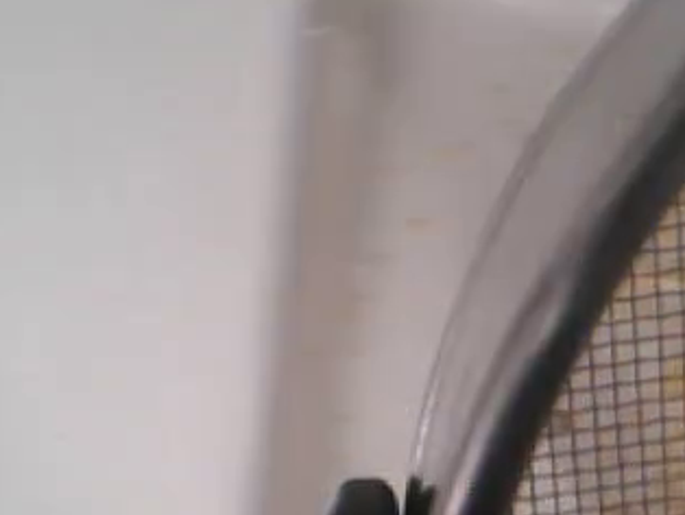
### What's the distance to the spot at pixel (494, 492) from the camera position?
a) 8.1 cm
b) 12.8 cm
a

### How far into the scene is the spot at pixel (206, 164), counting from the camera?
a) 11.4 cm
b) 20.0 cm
b

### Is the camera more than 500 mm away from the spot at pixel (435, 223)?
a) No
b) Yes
a

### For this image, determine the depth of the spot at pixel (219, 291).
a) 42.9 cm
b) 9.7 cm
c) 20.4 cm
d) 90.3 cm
c

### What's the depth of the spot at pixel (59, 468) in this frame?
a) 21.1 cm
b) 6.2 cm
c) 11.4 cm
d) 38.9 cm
a

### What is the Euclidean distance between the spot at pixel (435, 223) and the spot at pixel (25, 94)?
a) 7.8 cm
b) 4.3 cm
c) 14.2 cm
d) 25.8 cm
a

